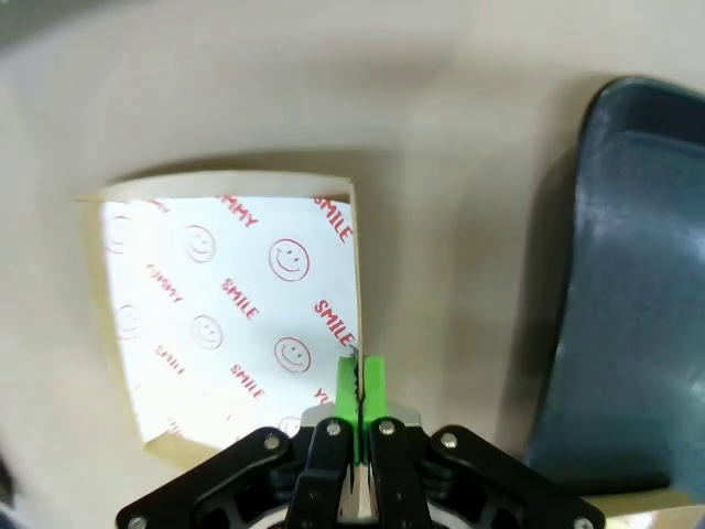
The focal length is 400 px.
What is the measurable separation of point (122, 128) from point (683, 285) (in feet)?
0.936

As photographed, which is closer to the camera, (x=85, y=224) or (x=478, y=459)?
(x=478, y=459)

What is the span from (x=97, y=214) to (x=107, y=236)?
1.3 cm

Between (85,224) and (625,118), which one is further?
(85,224)

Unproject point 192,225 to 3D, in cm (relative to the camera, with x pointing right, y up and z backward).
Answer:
(-7.0, 2.1, -16.3)

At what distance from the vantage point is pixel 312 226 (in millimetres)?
155

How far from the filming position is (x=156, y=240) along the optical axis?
168mm

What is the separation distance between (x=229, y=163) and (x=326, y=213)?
50 mm

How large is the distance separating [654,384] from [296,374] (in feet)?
0.615

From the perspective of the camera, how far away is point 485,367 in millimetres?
178

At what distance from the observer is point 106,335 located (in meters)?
0.191

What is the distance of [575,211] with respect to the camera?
5.12 inches

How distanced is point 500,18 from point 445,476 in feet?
0.538

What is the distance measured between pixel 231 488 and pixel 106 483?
27.9 centimetres

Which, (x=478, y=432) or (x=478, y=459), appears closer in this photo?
(x=478, y=459)

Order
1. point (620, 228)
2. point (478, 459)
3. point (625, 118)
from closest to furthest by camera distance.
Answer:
point (478, 459) < point (625, 118) < point (620, 228)

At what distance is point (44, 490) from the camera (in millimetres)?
293

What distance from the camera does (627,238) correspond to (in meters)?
0.146

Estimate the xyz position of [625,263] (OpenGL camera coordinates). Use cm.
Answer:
(12.1, 0.5, -14.9)

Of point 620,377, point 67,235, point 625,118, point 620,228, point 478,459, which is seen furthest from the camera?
point 67,235

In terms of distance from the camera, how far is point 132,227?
0.553 ft

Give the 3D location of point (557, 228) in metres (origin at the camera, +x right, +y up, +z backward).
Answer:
(0.087, 0.020, -0.154)

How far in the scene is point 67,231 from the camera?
18.6 centimetres
